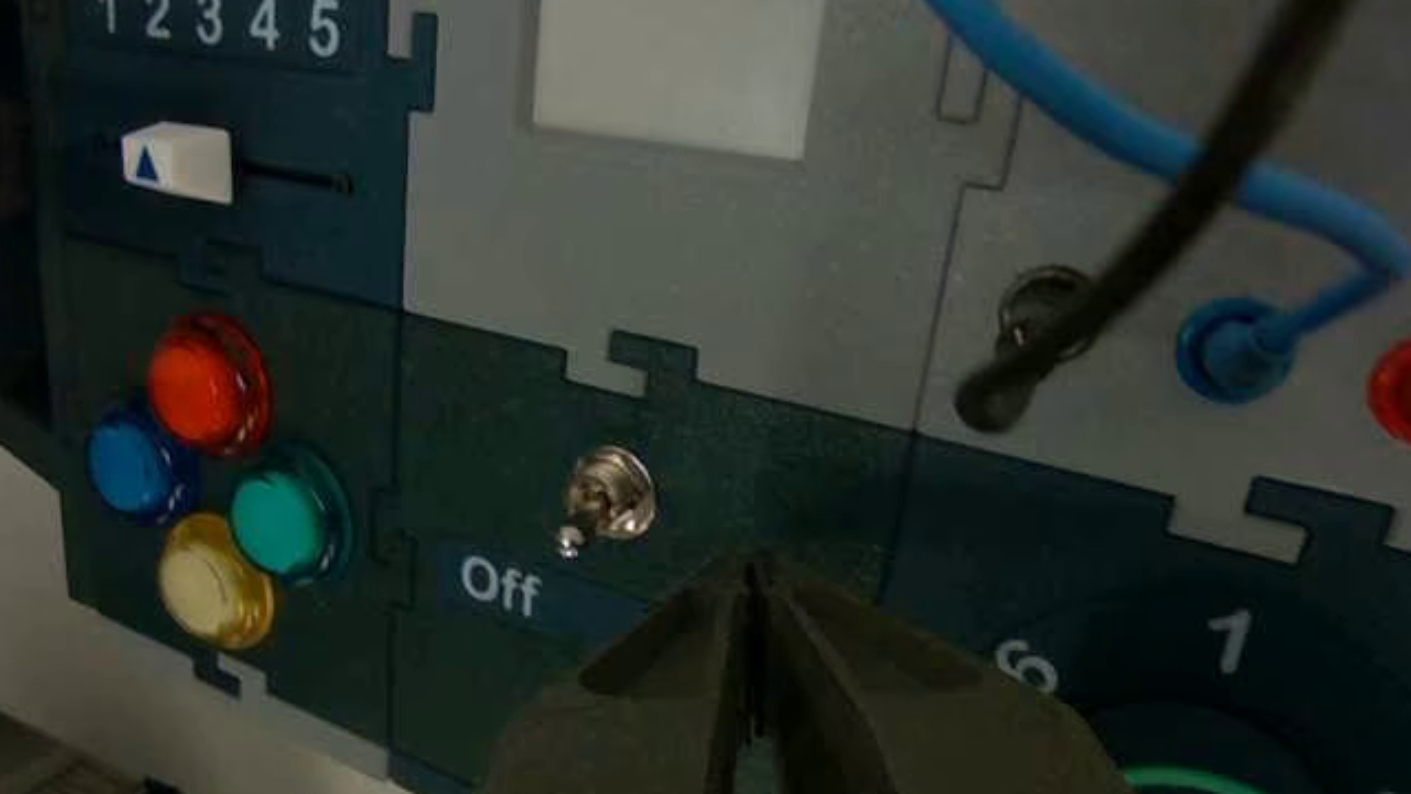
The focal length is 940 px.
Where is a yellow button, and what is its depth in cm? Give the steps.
Position in the image: (217, 592)
Edge pixels: (170, 532), (257, 643)
Apparent size = √((257 - 170)² + (643 - 532)²) = 141 px
Actual size ≈ 3.3 cm
Distance from the camera = focal length · actual size / apparent size = 940 · 3.3 / 141 = 22.0 cm
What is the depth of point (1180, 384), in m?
0.125
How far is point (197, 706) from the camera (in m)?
0.378
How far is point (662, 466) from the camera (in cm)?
16.2
